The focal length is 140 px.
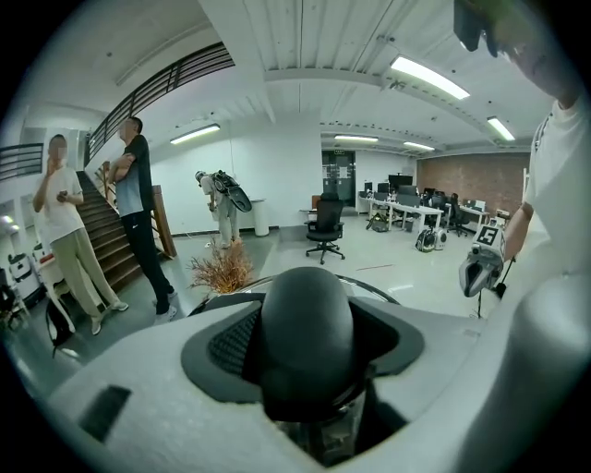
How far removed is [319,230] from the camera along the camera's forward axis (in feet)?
8.204

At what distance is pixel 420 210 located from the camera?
2.215 metres

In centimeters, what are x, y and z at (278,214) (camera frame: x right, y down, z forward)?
(-47.3, -42.8, 308.1)

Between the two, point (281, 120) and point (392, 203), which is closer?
point (281, 120)

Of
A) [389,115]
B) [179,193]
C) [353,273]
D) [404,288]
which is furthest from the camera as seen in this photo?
[179,193]

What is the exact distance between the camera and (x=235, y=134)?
98.46 inches

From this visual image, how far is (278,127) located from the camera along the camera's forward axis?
250.8cm

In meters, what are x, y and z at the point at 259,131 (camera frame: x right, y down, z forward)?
(-0.861, -2.176, 2.512)

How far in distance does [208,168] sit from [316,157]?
96.62 inches

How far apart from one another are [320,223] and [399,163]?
511.6 centimetres

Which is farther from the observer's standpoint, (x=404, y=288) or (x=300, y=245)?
(x=300, y=245)

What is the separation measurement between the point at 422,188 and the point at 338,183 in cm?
356.8

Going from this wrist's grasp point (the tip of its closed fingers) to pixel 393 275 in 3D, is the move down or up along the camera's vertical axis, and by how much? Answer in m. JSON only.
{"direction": "down", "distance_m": 0.540}

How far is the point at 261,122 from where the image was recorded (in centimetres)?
244.7

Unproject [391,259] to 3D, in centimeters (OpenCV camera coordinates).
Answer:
(157.6, 43.3, 210.8)

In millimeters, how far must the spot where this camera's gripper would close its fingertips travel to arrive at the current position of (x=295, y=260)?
2257

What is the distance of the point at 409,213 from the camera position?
11.511 ft

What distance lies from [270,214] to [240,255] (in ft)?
8.859

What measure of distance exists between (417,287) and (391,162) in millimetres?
5378

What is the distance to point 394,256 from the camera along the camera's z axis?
217.8cm

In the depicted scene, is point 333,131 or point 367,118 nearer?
point 367,118

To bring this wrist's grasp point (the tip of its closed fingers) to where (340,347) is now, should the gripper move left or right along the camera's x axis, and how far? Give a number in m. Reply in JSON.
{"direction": "right", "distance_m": 0.018}

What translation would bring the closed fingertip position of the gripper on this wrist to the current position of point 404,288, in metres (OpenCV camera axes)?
(1.312, 0.636, 1.328)

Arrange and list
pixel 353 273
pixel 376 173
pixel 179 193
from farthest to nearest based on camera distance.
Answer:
pixel 376 173, pixel 179 193, pixel 353 273

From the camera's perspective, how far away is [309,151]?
2705 millimetres

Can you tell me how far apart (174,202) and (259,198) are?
2.323 metres

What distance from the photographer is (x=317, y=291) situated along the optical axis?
0.321 ft
